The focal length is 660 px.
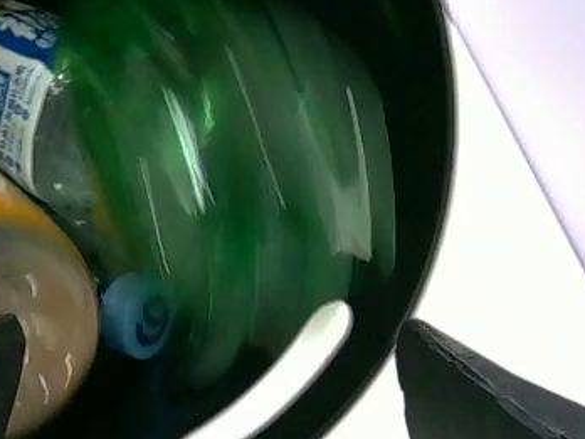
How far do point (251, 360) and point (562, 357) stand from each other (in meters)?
0.428

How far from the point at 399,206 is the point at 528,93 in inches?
13.26

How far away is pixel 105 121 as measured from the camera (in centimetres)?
23.3

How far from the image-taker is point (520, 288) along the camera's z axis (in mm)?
529

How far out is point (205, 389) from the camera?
19.5 centimetres

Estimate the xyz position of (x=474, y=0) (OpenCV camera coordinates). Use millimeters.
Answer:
(123, -149, 468)

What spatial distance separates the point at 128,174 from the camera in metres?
0.226

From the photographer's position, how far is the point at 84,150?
0.238 meters

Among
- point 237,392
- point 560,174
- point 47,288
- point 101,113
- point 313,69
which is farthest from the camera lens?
point 560,174

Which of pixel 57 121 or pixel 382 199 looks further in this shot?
pixel 57 121

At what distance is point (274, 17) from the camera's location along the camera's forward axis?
215 millimetres

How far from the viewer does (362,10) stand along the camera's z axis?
0.637ft

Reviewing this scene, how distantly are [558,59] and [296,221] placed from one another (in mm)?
314

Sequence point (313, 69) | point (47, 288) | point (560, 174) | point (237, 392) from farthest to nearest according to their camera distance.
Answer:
point (560, 174), point (313, 69), point (237, 392), point (47, 288)

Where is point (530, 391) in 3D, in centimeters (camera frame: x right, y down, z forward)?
(3.6, 2.6, 10.2)

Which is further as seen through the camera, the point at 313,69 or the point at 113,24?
the point at 113,24

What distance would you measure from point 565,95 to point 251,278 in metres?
0.336

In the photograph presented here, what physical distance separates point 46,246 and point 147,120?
0.259 ft

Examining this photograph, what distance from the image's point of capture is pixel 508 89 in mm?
497

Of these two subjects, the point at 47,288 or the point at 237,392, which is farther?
the point at 237,392

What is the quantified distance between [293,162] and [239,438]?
0.284 feet

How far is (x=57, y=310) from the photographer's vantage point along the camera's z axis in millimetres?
164

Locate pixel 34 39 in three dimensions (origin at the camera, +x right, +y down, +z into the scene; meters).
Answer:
(-0.101, -0.071, 0.253)
